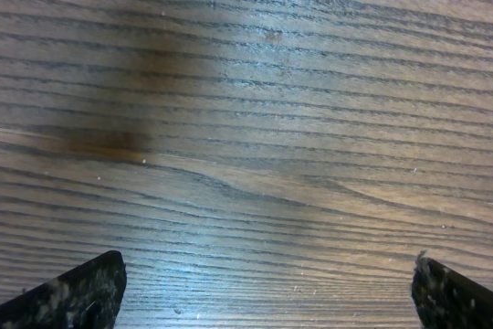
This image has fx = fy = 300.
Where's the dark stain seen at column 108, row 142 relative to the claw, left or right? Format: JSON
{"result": "left"}
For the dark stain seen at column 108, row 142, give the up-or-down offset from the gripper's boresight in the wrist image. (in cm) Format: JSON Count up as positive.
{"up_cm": 2.8}
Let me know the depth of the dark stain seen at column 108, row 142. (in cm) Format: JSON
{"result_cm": 12.0}
